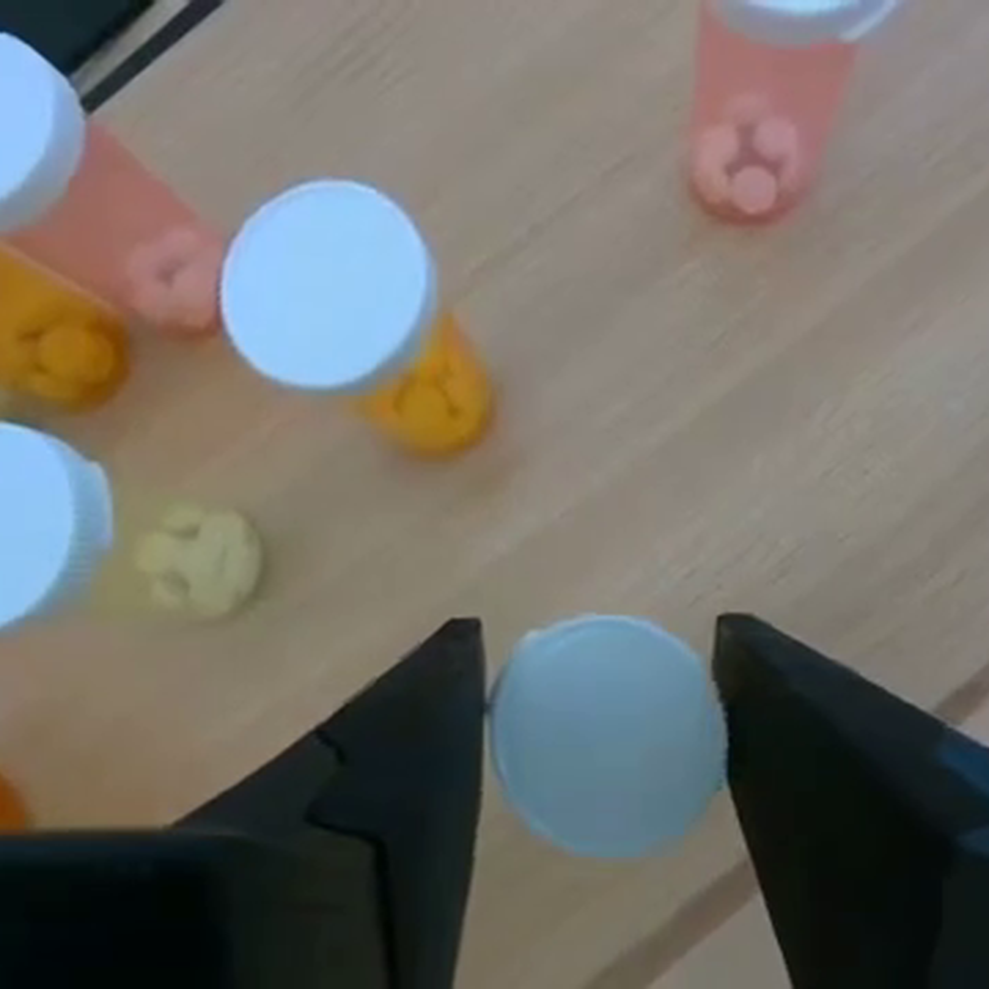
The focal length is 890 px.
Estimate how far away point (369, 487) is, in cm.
16.7
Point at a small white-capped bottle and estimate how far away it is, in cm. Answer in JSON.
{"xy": [23, 545], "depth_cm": 10.8}
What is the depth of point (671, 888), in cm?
15.1
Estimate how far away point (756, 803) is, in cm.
9.2
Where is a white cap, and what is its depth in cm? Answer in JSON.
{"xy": [328, 270], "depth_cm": 10.9}
